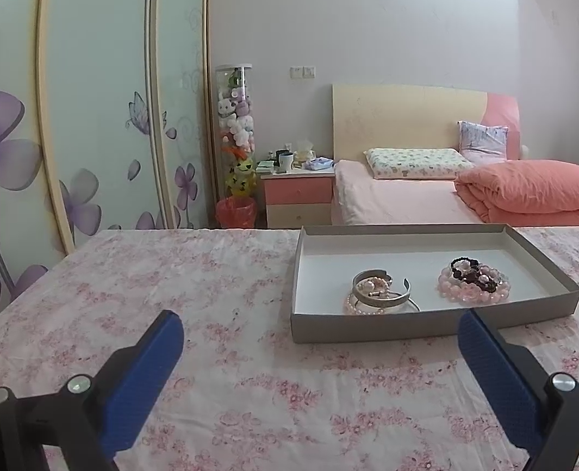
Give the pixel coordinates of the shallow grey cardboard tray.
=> x=432, y=329
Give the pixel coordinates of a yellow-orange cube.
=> No yellow-orange cube in this image
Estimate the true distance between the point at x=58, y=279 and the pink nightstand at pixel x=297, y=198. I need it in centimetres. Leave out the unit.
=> 180.9
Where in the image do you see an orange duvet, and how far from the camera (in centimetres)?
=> x=535, y=193, 110.5 centimetres
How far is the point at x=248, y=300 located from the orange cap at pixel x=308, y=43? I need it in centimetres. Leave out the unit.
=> Not in this picture
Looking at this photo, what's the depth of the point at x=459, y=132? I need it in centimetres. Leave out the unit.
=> 215.4
